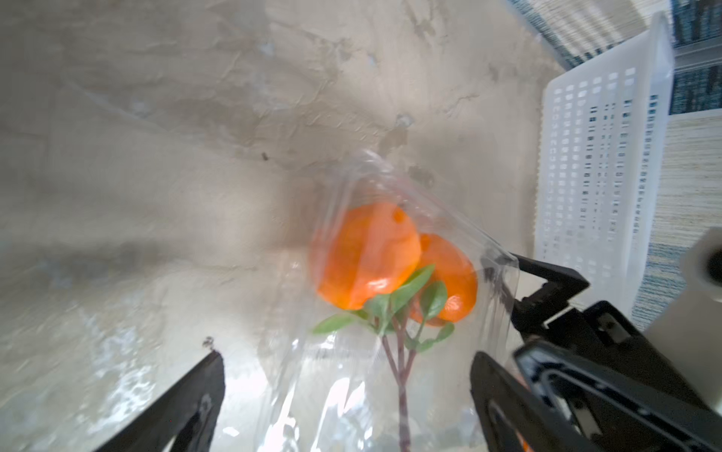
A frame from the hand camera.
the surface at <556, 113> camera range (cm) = 35.0
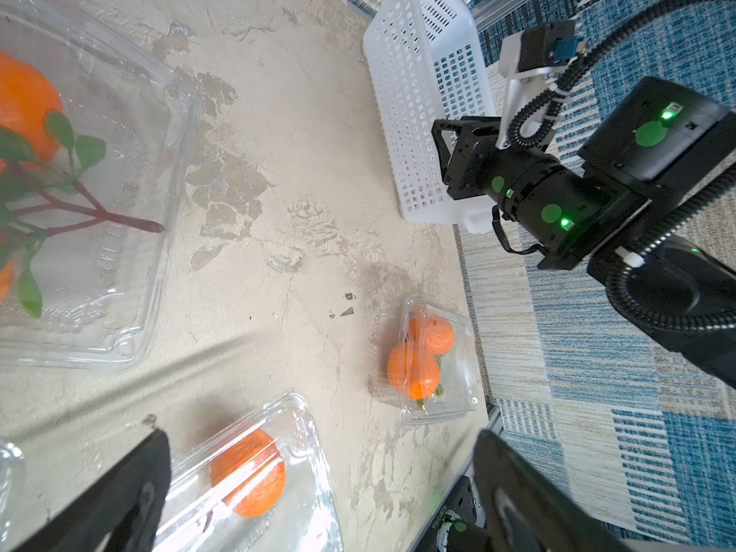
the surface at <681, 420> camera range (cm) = 56.5
